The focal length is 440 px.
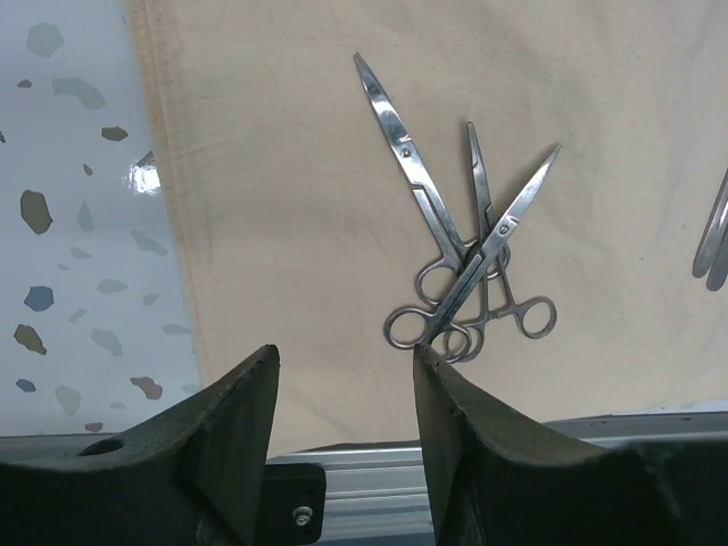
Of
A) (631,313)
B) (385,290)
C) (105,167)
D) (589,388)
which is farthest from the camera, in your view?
(589,388)

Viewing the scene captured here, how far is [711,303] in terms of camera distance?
28.6 cm

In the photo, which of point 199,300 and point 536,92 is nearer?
point 536,92

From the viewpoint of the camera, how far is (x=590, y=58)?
206 mm

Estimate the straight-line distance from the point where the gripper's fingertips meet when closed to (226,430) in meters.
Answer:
0.063

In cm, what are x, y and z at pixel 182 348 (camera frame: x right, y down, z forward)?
(-10.3, 3.9, 24.2)

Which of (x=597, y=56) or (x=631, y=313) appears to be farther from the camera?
(x=631, y=313)

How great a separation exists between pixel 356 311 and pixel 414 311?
33 millimetres

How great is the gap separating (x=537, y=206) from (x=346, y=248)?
104 mm

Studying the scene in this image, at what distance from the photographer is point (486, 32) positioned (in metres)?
0.195

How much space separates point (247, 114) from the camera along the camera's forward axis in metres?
0.195

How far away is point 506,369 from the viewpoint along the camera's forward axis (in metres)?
0.283

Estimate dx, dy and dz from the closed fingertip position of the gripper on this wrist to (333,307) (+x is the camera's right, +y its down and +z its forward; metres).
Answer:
(-0.012, -0.007, 0.096)

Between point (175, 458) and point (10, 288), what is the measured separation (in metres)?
0.209

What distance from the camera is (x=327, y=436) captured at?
0.284m

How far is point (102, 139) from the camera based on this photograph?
0.191 m

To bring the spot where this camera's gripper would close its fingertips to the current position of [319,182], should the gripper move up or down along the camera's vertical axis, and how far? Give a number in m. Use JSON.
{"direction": "up", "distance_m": 0.070}

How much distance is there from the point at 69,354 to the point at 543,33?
11.18 inches

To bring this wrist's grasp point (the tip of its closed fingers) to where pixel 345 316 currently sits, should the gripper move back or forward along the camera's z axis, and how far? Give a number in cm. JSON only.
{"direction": "forward", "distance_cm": 9.9}

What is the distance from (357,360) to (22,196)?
18.3 cm

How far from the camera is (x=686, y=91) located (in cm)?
22.0

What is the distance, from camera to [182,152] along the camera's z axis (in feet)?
0.650

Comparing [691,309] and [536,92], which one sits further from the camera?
[691,309]

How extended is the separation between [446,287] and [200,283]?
0.131m

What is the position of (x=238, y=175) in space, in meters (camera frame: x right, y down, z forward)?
(-0.062, -0.047, 0.206)

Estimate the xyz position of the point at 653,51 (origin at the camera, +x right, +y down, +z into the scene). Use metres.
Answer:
(0.135, -0.107, 0.209)

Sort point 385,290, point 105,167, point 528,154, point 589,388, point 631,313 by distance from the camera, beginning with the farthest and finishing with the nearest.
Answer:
point 589,388
point 631,313
point 385,290
point 528,154
point 105,167
